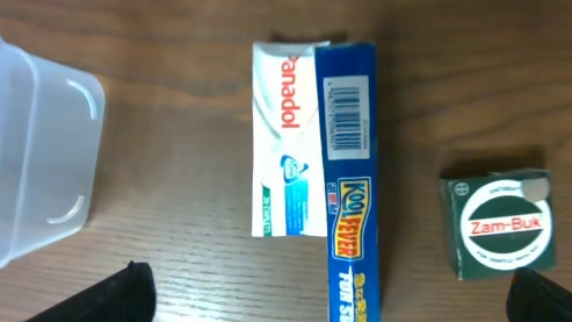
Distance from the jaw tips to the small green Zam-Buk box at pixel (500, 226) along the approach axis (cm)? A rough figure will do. 12 centimetres
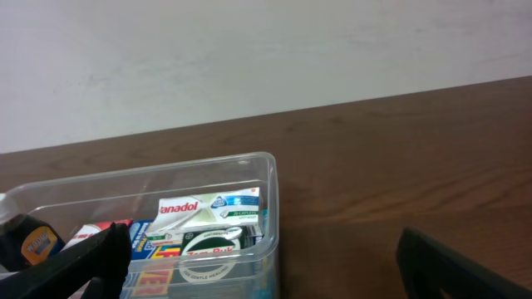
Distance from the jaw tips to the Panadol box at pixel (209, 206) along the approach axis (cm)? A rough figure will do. 16 centimetres
